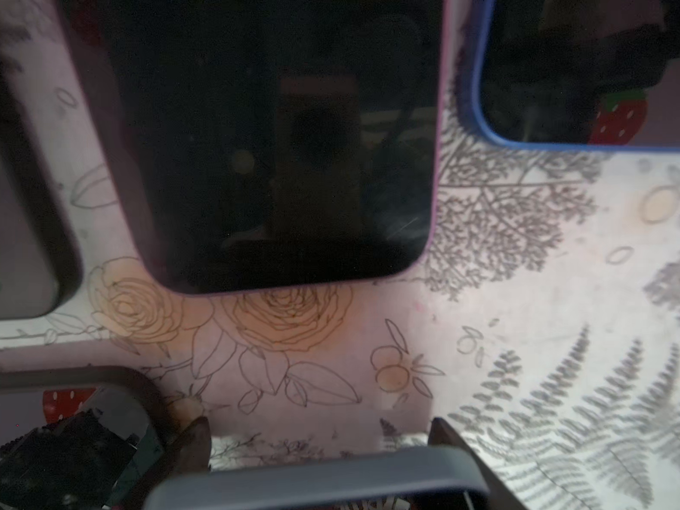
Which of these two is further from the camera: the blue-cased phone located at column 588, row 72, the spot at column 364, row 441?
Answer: The spot at column 364, row 441.
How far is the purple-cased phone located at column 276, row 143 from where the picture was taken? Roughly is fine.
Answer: Approximately 6 cm.
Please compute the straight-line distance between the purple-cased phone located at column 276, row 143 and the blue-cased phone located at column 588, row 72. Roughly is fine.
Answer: Approximately 6 cm.
